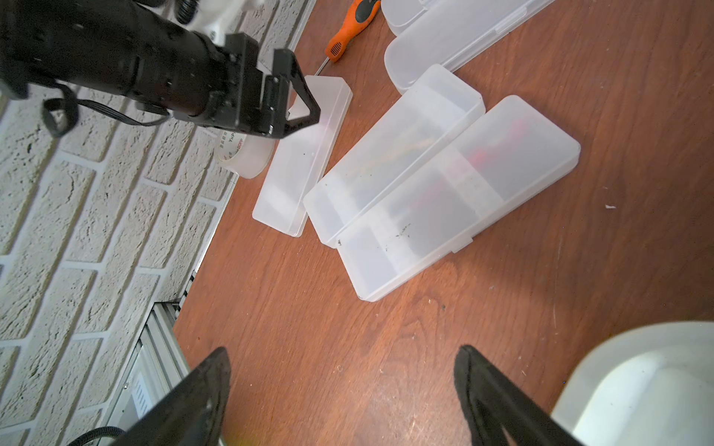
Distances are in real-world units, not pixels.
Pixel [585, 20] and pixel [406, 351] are 12.1 in apart.
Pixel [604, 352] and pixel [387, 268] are 5.6 in apart.
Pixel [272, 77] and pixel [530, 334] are 11.4 in apart.
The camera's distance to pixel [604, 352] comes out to 4.3 in.
